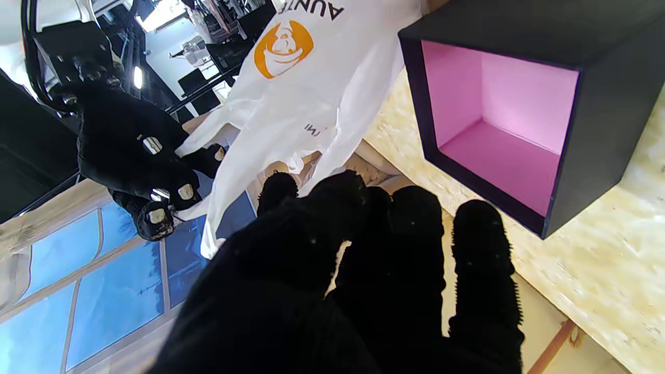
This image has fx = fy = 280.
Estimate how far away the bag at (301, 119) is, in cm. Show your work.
Real size ≈ 10.9 cm
Endpoints: (239, 74), (351, 155)
Apparent size = √((351 - 239)² + (155 - 74)²) = 138 px
Distance = focal length × real size / apparent size = 280 × 10.9 / 138 = 22.1 cm
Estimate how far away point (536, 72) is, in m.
0.213
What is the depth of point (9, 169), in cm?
282.3
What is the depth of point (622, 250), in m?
0.232
